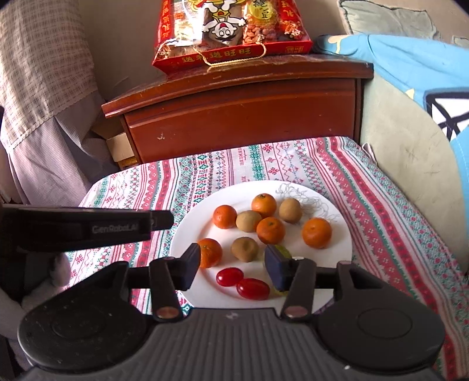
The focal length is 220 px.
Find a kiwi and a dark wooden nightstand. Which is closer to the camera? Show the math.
Kiwi: at (245, 249), depth ≈ 21.4 cm
Dark wooden nightstand: at (240, 108), depth ≈ 34.6 cm
Comparison: 21.4 < 34.6
Answer: kiwi
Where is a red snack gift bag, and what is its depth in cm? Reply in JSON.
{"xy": [232, 32], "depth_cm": 40.4}
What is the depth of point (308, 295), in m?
0.065
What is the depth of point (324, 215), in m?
0.246
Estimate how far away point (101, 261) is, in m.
0.259
